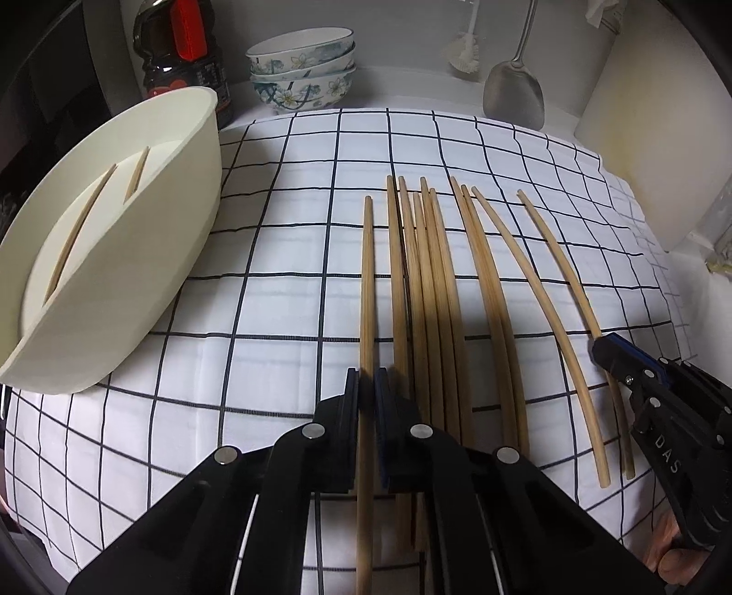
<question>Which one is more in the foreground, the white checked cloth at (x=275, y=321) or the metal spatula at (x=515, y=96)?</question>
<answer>white checked cloth</answer>
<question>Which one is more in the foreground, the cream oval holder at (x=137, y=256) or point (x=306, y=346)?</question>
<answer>cream oval holder at (x=137, y=256)</answer>
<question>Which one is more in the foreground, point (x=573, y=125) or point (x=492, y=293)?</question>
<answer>point (x=492, y=293)</answer>
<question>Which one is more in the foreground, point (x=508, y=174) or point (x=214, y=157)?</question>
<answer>point (x=214, y=157)</answer>
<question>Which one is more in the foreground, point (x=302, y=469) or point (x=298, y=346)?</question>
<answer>point (x=302, y=469)</answer>
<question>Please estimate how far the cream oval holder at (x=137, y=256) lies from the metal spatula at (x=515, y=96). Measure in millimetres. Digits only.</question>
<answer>386</answer>
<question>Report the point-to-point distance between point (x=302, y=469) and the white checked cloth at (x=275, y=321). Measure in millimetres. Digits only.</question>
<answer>95</answer>
